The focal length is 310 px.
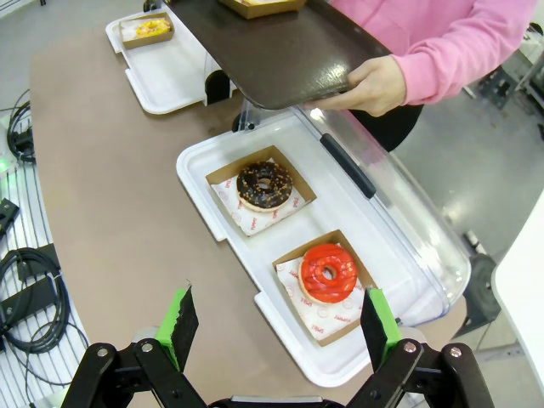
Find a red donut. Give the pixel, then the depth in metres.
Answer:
[329,272], 0.460 metres

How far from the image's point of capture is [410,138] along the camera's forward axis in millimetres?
1993

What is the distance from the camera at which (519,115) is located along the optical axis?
105.06 inches

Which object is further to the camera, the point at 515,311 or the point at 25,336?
the point at 515,311

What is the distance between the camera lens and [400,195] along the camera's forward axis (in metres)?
0.532

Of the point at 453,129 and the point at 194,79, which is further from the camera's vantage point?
the point at 453,129

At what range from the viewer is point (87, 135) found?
20.99 inches

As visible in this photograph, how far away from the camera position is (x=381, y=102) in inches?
15.38

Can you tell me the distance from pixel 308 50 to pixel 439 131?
2137mm

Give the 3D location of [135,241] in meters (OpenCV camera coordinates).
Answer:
(-0.219, 0.050, 0.458)

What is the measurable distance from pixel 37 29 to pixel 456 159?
3.668 metres

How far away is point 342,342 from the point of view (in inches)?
16.81

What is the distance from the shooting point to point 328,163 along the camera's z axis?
0.587m

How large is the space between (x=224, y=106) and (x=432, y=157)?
1.825m

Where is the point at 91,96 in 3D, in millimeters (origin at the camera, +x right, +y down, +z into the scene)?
(-410, -259, 581)

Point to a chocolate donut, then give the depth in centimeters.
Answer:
[264, 186], 50.6 centimeters

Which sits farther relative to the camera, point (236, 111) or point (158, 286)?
point (236, 111)

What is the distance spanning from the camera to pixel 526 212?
1.934 m

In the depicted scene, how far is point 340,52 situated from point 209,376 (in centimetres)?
52.5
